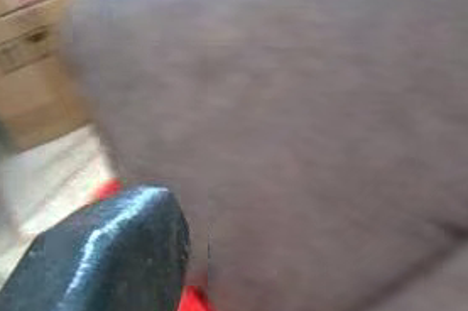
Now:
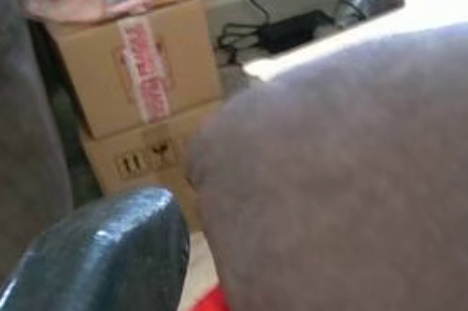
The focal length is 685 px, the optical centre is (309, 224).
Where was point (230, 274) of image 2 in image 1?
[125, 167]
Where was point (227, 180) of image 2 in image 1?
[107, 69]
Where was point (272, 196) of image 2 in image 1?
[157, 83]
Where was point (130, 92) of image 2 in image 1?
out of view
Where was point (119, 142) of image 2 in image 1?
out of view
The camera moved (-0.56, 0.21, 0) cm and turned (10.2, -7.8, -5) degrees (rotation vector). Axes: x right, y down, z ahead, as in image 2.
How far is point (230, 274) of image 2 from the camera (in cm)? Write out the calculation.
Same point in image 1: (125, 167)
Lens distortion: small
Without the rotation = (125, 167) rotated by (-10.2, 7.8, 5) degrees = (222, 278)
Disparity in x = 222 - 230 = -8 px, too small to triangulate
Estimated depth ≈ 40.3 cm
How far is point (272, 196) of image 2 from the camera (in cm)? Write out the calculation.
Same point in image 1: (157, 83)
Lens distortion: small
Without the rotation = (157, 83) rotated by (-10.2, 7.8, 5) degrees = (262, 200)
Disparity in x = 262 - 272 = -10 px
Pixels from centre = 262 - 309 = -47 px
Depth = (focal length · move right - pixels from centre · move ahead) / disparity = (685 · (-0.56) - (-47) · 0) / (-10) = (-383.6 - 0) / (-10) = -383.6 / (-10) = 38.4 cm
